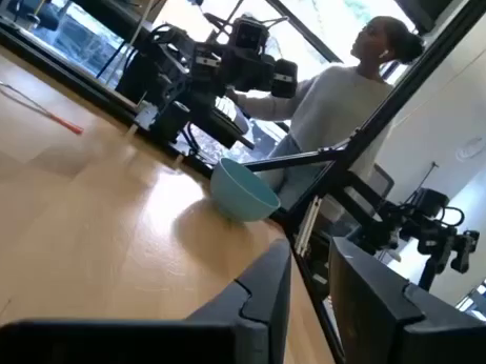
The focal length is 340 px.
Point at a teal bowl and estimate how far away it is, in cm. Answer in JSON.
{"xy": [246, 200], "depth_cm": 63.5}
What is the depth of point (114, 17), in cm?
101.0
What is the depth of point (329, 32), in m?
3.05
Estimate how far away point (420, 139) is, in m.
2.92
